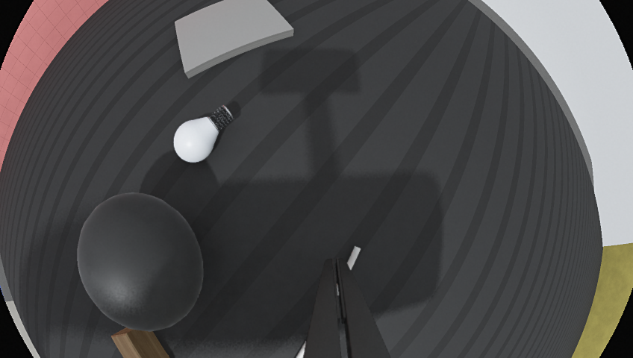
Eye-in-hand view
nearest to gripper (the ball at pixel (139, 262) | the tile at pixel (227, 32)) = the ball
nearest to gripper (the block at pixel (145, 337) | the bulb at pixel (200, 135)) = the bulb
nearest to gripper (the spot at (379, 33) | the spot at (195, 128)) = the spot at (195, 128)
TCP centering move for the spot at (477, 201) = 120 millimetres to the right, 4 millimetres up
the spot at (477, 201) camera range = 131 millimetres
